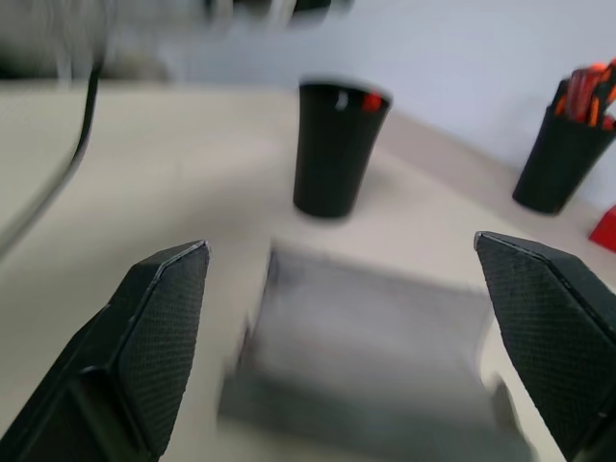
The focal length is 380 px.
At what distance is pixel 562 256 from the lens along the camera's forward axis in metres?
0.074

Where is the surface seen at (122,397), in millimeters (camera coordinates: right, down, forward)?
(-28, 25, 58)

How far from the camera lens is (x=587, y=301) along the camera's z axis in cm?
6.3

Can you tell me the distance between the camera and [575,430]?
65mm

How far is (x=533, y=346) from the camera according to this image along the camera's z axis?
76 millimetres

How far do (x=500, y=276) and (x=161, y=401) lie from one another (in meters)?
0.078

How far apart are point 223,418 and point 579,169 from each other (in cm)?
46.7

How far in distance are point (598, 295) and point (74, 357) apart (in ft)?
0.276

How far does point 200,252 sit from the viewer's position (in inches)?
3.80

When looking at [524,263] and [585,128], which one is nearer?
[524,263]

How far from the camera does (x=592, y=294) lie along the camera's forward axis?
6.4cm

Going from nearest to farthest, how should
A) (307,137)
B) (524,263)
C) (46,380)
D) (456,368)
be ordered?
1. (46,380)
2. (524,263)
3. (456,368)
4. (307,137)

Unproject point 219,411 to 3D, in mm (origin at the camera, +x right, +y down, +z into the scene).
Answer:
(-41, 87, 184)

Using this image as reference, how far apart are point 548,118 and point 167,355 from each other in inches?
20.04

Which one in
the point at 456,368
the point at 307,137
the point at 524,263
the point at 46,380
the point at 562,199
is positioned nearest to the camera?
the point at 46,380

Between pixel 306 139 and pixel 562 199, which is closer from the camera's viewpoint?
pixel 306 139

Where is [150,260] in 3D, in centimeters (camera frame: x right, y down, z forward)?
(-3.1, 0.6, 7.7)

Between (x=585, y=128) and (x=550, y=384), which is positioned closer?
(x=550, y=384)

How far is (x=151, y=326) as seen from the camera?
66 mm

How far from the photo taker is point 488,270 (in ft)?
0.317

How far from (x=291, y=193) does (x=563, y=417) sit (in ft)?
1.139

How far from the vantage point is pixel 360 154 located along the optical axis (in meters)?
0.329
